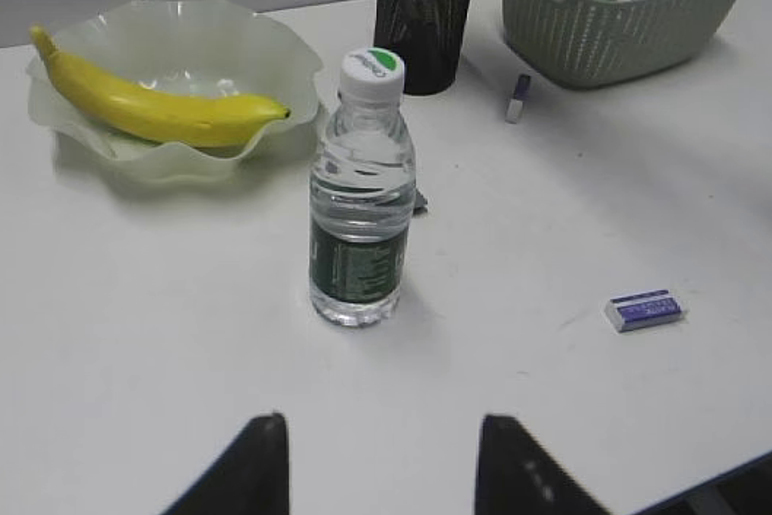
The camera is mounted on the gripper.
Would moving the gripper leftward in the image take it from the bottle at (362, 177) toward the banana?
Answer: yes
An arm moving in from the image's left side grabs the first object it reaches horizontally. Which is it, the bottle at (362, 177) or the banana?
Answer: the banana
